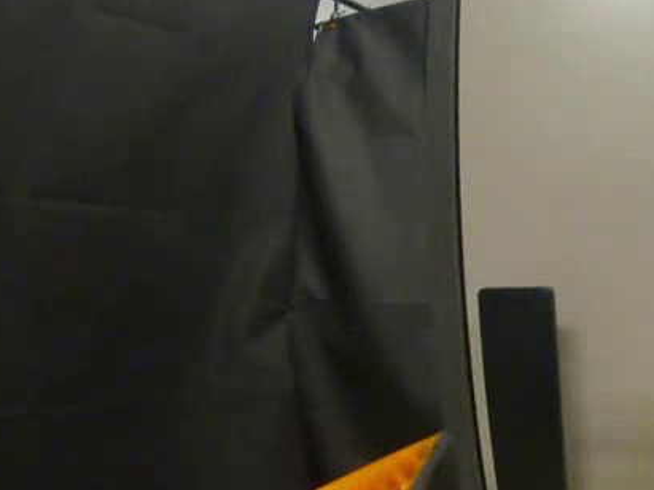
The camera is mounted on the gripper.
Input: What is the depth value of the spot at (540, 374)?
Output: 7.2 in
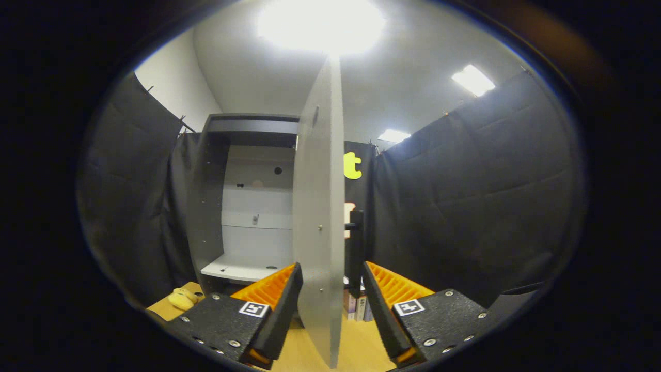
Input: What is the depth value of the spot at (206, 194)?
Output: 18.6 in
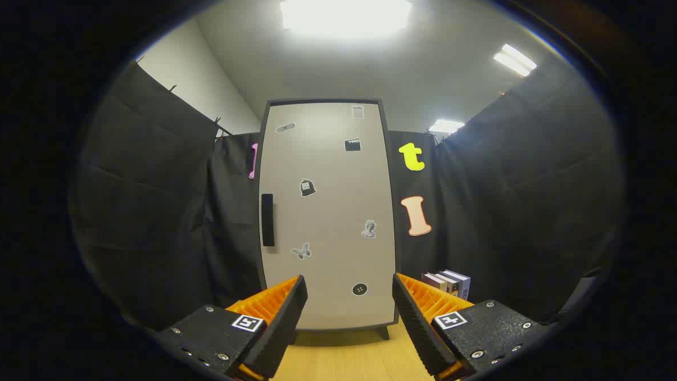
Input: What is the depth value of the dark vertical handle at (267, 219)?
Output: 16.8 in
